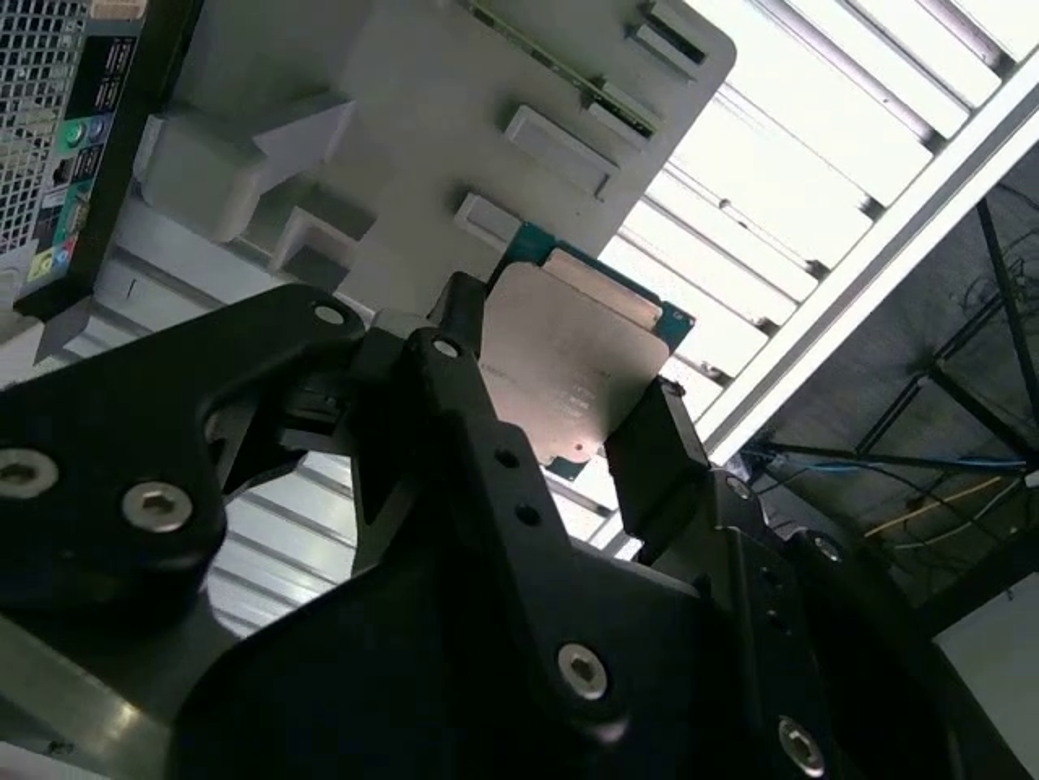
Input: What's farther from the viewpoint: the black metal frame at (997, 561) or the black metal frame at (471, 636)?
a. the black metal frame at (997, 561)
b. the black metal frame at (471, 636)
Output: a. the black metal frame at (997, 561)
